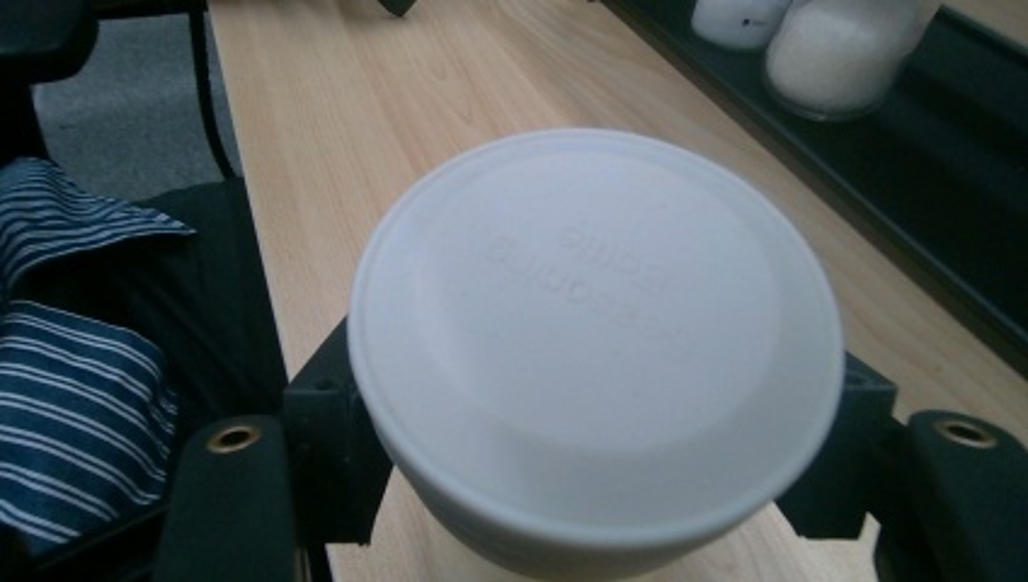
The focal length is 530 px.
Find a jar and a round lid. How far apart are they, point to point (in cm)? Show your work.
Jar: at (844, 42), depth: about 25.2 cm
Round lid: at (597, 335), depth: about 6.5 cm
Difference across the image: about 19.6 cm
Depth difference = 25.2 - 6.5 = 18.7 cm
Total distance = sqrt(difference across the image^2 + depth difference^2) = sqrt(19.6^2 + 18.7^2) = 27.1 cm
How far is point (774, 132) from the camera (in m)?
0.280
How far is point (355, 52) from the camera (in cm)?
34.7
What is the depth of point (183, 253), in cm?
28.9
